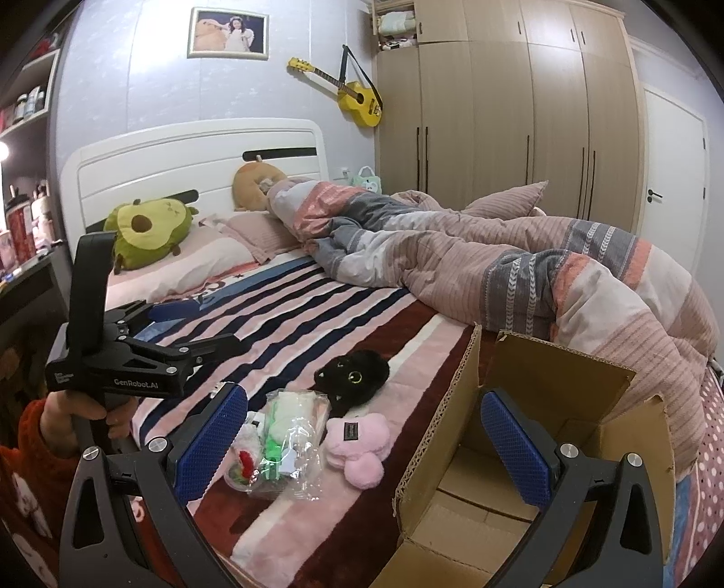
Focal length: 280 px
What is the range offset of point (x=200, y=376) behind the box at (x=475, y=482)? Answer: 179 millimeters
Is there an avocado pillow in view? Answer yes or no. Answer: Yes
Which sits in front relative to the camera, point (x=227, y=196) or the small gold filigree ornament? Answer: Not visible
